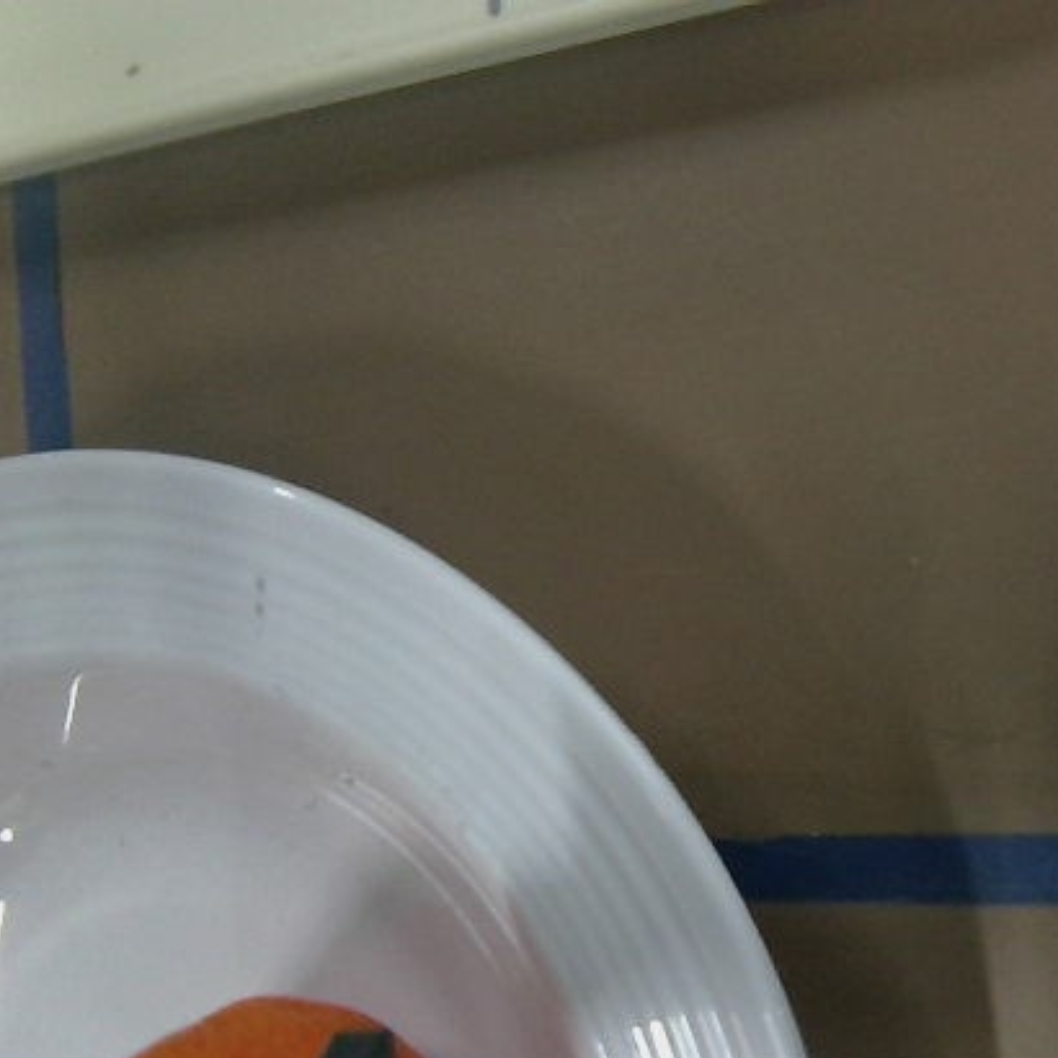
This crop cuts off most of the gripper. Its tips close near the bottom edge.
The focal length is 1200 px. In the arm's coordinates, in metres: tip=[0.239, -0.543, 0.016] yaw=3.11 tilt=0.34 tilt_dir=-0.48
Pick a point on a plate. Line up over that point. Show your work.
Plate: pixel (192, 747)
Going straight down, the gripper lands at: (754, 1051)
Gap right in the image ≈ -0.085 m
Gap up in the image ≈ 0.041 m
Image right, in the arm's axes = (cos(yaw), sin(yaw)) = (cos(3.11), sin(3.11)) = (-1.000, 0.032)
Image up, in the arm's axes = (-sin(yaw), cos(yaw)) = (-0.032, -1.000)
Move = gap right × image right + gap up × image up = -0.085 × (-1.000, 0.032) + 0.041 × (-0.032, -1.000) = (0.084, -0.044) m
Target = tip + move = (0.239, -0.543) + (0.084, -0.044) = (0.323, -0.587) m
Distance to move = √(0.084² + (-0.044)²) = 0.095 m
Lined up before the move (within 0.02 m)? 0.095 ≥ 0.02, so no
